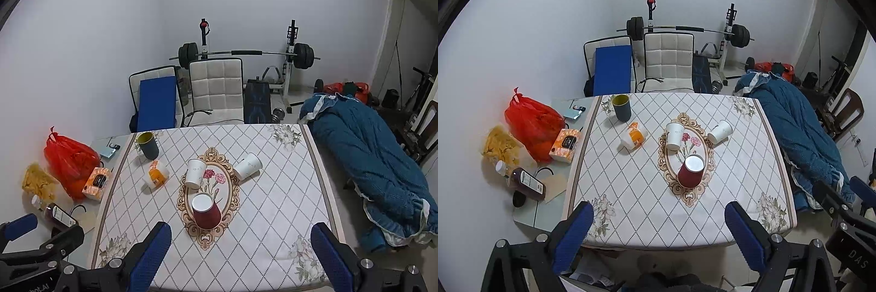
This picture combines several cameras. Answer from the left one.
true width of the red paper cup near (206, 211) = 7.6 centimetres
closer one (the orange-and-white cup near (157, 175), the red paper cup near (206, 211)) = The red paper cup
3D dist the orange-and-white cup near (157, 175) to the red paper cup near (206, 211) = 26.1 centimetres
